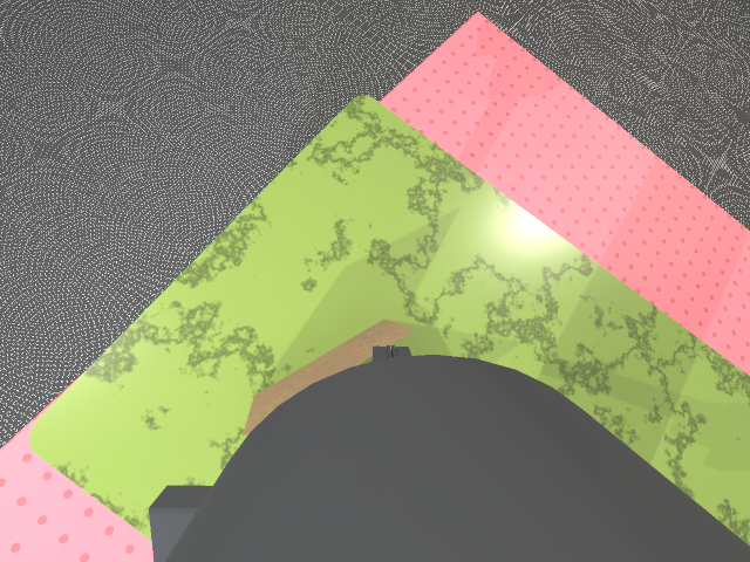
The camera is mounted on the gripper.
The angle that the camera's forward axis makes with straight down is 16 degrees.
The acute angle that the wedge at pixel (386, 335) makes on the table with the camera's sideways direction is 31 degrees.
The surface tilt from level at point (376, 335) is 76 degrees.
